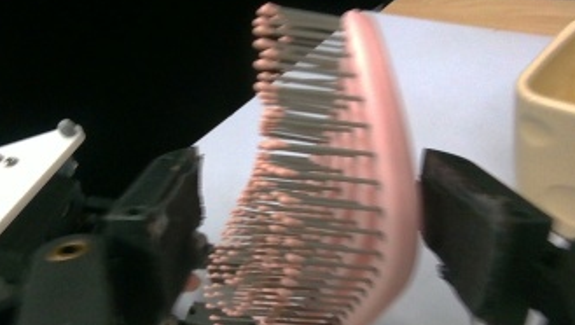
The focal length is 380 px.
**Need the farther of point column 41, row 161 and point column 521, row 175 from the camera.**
point column 521, row 175

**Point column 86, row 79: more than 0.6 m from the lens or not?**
yes

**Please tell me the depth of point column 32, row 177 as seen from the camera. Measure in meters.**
0.140

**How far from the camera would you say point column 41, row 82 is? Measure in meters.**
0.983

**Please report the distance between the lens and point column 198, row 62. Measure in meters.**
1.239

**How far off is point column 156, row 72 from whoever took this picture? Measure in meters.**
1.169

